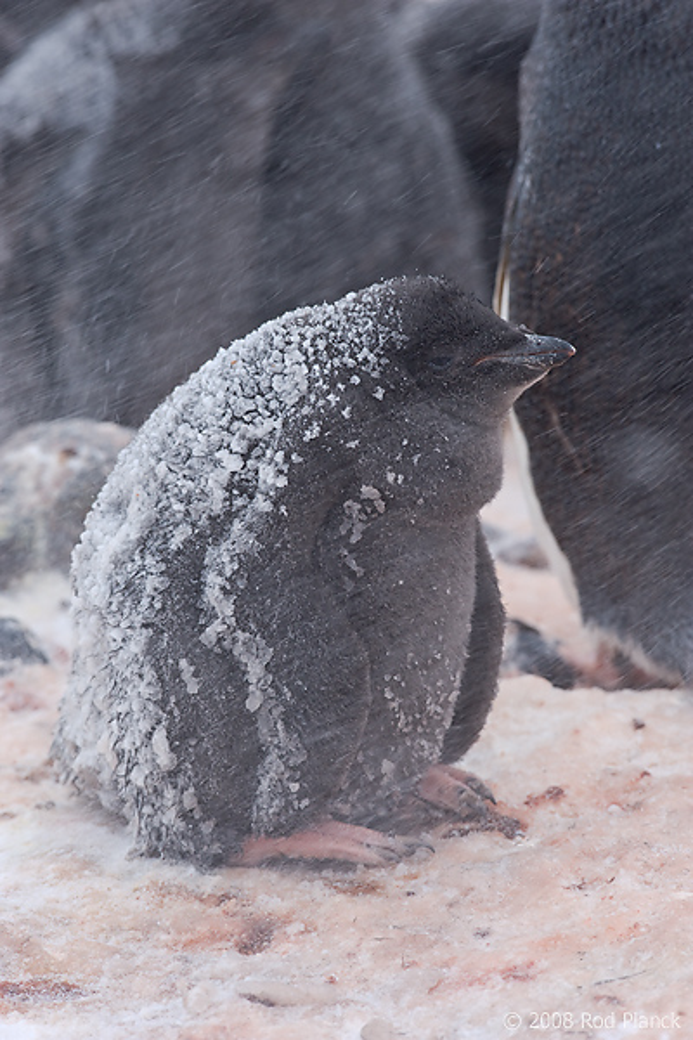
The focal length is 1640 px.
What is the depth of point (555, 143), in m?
1.152
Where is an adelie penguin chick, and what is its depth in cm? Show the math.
Pixel: (298, 585)
Opposite edges: (184, 855), (428, 278)
Span in pixels = √((428 − 184)² + (855 − 278)²) = 626 px
Actual span ≈ 34.0 cm
Depth = focal length × actual span ÷ span in pixels = 1640 × 34.0 ÷ 626 = 89.1 cm
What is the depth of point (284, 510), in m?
0.869
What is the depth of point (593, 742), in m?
1.076
